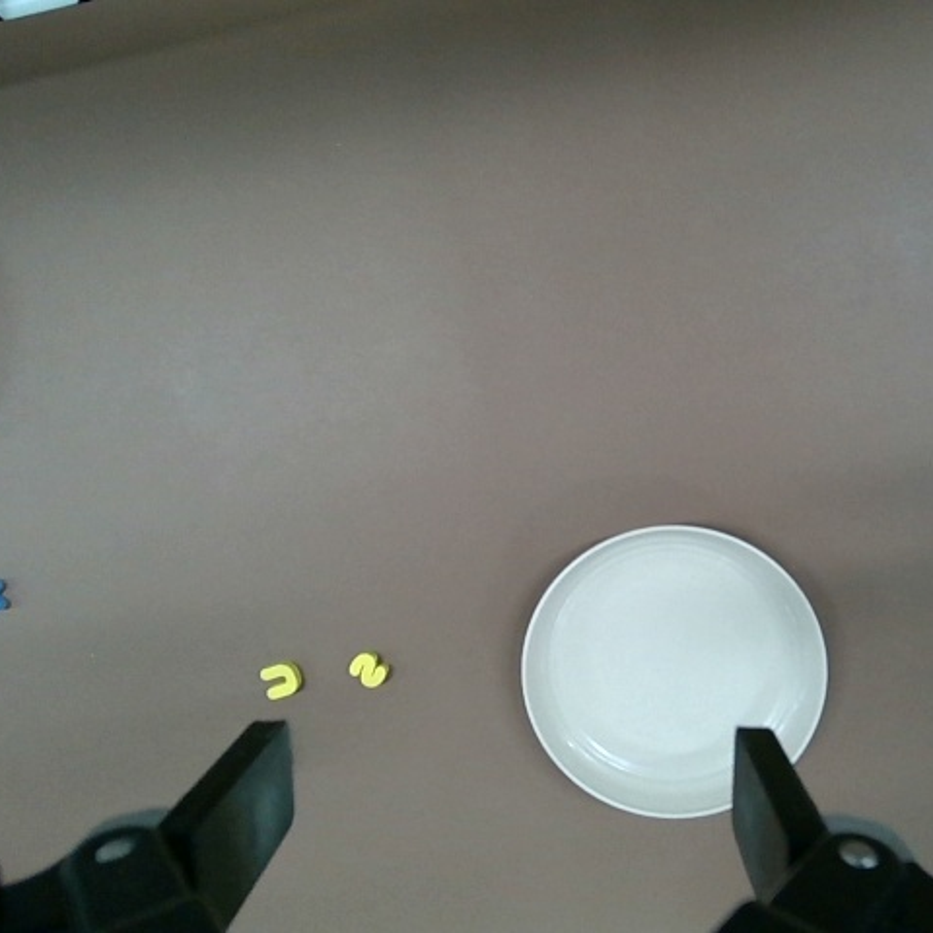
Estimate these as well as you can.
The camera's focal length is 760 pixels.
> how much do we shift the wrist sideways to center the fingers on the beige plate seen at (673, 669)
Right 8.5 cm
> What's the approach distance from the fingertips to the beige plate seen at (673, 669)?
Roughly 33.4 cm
